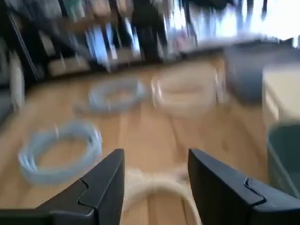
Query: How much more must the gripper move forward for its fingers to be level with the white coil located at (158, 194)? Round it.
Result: 15 cm
